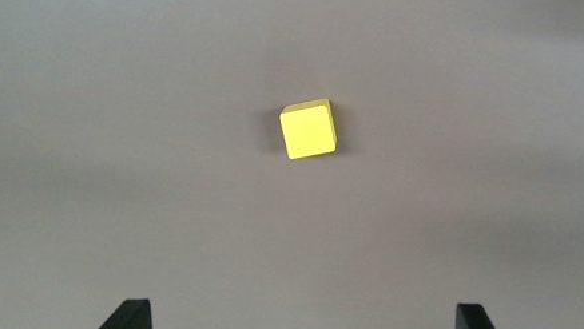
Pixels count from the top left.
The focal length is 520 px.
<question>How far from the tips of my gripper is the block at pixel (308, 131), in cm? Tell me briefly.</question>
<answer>About 36.9 centimetres straight-line.</answer>
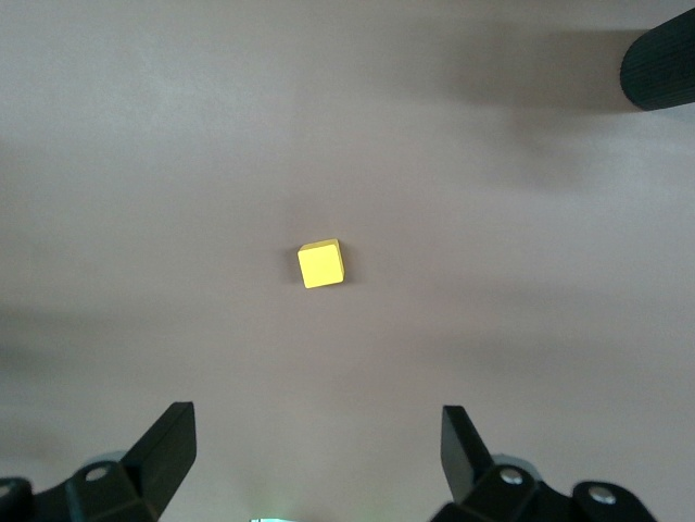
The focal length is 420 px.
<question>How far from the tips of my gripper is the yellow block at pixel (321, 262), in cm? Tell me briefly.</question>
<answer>About 36.9 centimetres straight-line.</answer>
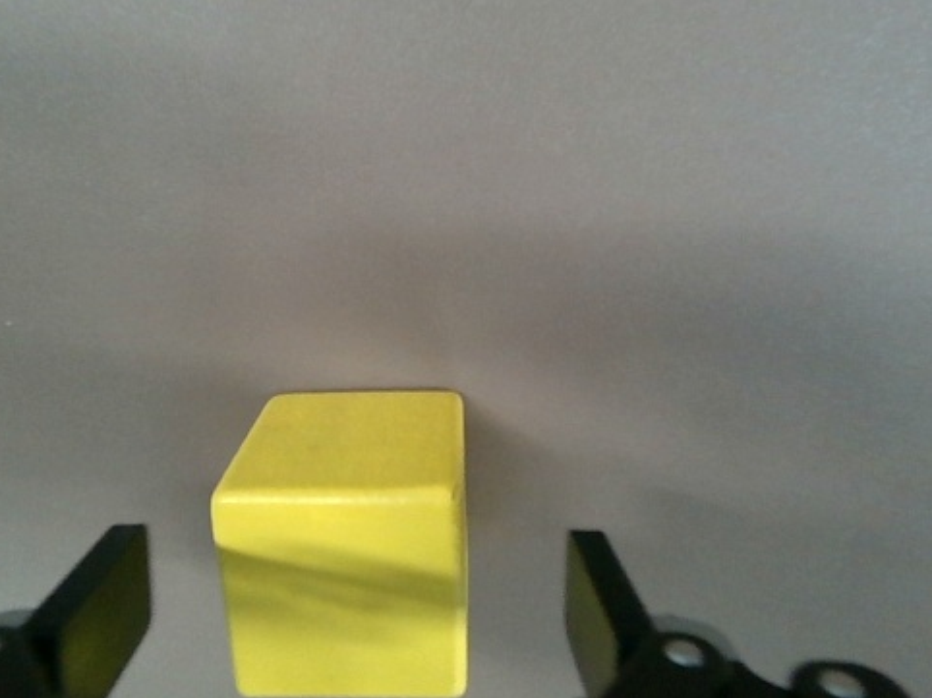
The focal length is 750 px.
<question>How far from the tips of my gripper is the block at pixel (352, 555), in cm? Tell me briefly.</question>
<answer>About 2.0 centimetres straight-line.</answer>
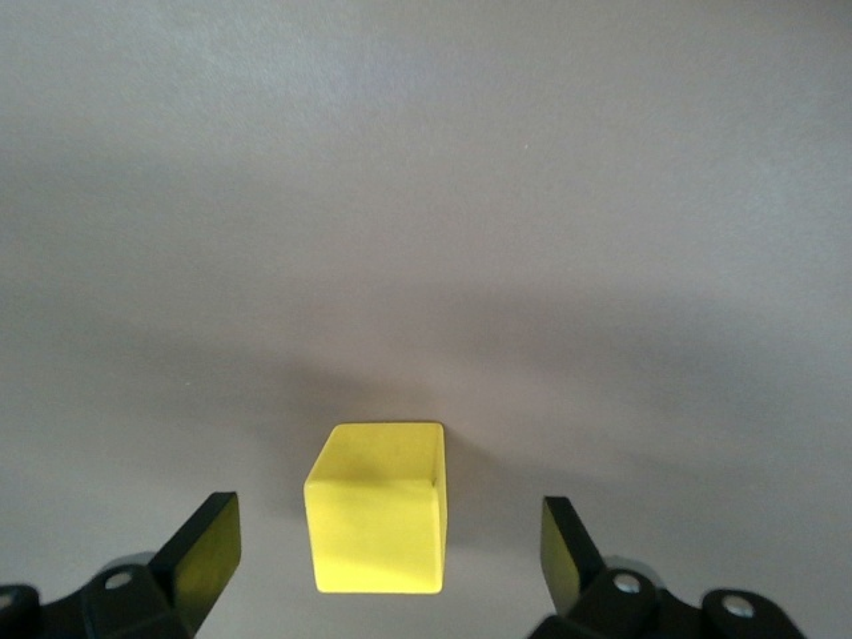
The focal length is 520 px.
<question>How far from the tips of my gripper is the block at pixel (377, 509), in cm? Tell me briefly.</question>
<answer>About 2.4 centimetres straight-line.</answer>
